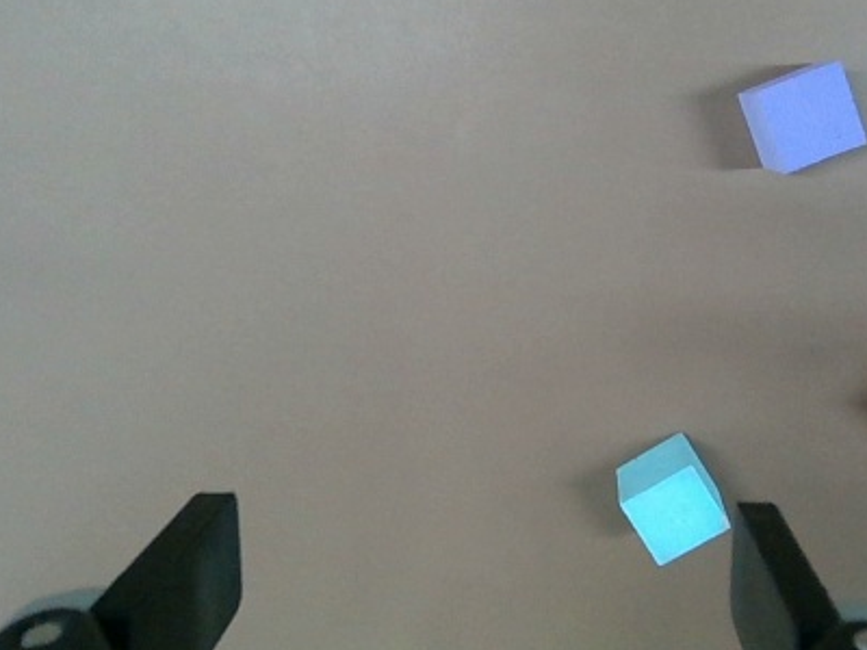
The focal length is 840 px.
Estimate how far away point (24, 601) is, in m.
0.710
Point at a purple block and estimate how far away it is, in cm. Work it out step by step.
Location: (800, 113)
Edges: (754, 136), (853, 100)
Size in pixels = √((853 - 754)² + (136 - 100)²) = 105 px
Real size ≈ 6.9 cm
Distance from the camera = focal length × real size / size in pixels = 840 × 6.9 / 105 = 55.2 cm
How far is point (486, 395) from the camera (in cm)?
66.6
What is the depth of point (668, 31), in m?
0.614
